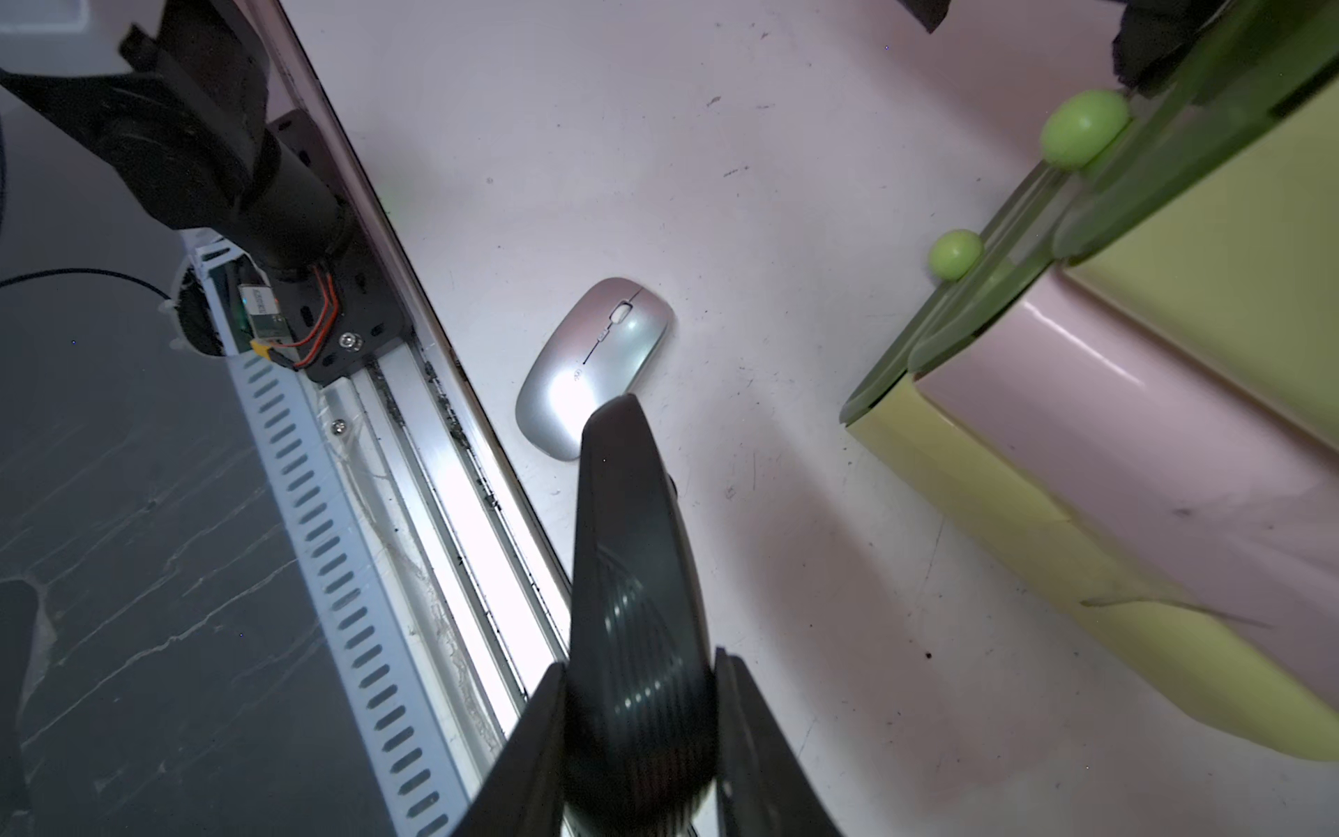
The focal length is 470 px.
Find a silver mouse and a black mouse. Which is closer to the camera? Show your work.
Silver mouse: pixel (595, 363), depth ≈ 26.8 cm
Black mouse: pixel (639, 566), depth ≈ 9.2 cm
Comparison: 9.2 < 26.8
Answer: black mouse
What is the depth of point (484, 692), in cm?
25.5
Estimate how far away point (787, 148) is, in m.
0.316
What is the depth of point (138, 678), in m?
0.269
